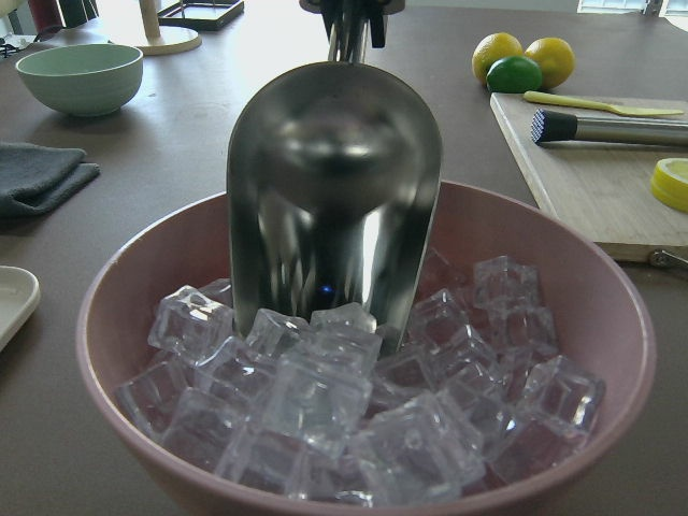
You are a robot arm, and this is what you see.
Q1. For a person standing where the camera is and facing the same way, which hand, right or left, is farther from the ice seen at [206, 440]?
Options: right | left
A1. right

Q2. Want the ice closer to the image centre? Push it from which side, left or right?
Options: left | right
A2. left

